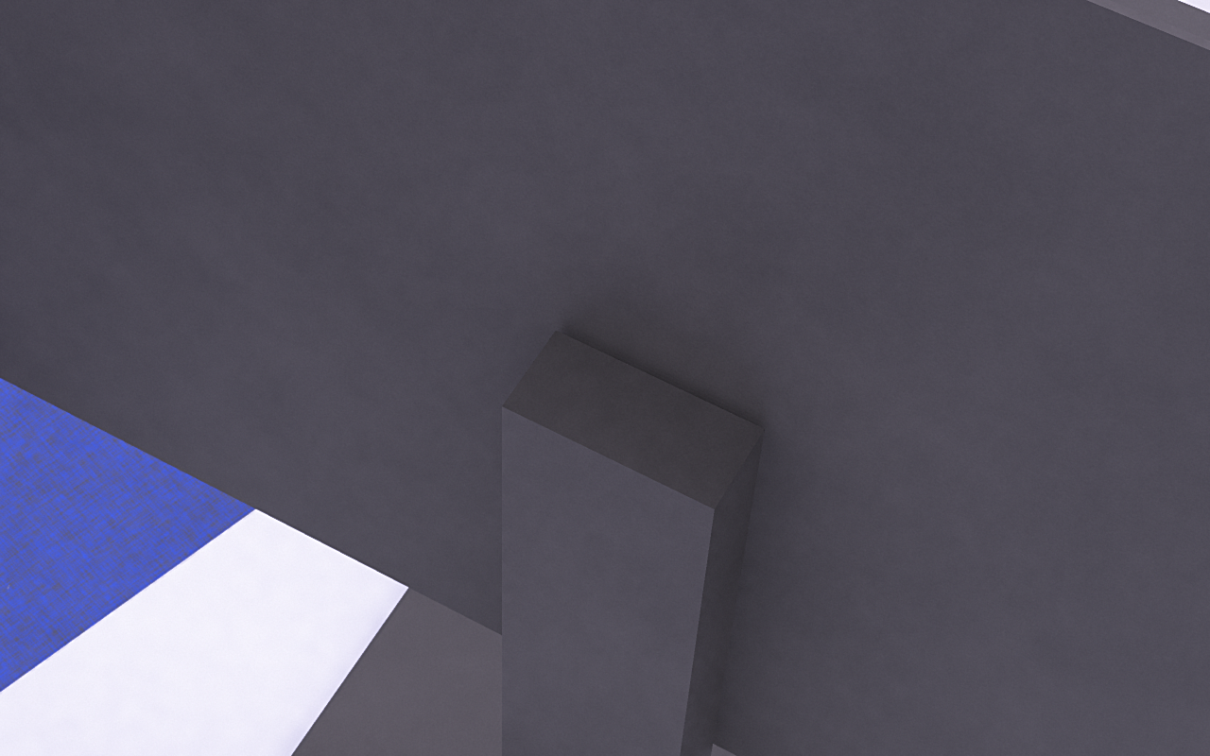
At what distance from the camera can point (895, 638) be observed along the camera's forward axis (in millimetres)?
586

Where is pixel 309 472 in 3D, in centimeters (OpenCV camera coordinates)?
(-8.5, 2.7, 68.2)

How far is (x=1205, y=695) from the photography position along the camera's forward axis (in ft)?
1.757

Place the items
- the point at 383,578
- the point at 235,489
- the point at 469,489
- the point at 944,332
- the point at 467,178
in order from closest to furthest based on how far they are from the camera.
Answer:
the point at 944,332 < the point at 467,178 < the point at 469,489 < the point at 235,489 < the point at 383,578

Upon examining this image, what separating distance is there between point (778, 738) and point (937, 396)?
0.183m

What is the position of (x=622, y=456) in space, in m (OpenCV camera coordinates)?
(0.004, 0.018, 0.538)

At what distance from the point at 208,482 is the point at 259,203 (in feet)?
0.524

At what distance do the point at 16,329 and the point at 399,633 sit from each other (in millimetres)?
180

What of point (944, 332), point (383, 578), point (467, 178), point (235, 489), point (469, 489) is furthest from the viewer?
point (383, 578)

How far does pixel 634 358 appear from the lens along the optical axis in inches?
21.73

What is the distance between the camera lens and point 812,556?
577 mm

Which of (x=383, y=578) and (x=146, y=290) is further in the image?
(x=383, y=578)

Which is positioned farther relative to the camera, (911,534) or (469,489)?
(469,489)

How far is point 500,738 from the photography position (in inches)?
31.24

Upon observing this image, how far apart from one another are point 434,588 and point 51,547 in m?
1.099

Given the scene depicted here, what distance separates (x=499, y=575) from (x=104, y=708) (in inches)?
7.99

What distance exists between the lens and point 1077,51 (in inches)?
16.14

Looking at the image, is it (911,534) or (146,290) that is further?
(146,290)

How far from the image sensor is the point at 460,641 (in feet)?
2.670

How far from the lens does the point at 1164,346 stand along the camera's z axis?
0.455 metres

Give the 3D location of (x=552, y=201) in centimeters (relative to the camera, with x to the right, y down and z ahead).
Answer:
(-1.2, -3.9, 52.2)

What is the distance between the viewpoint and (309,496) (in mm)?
694

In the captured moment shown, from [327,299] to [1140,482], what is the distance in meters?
0.218
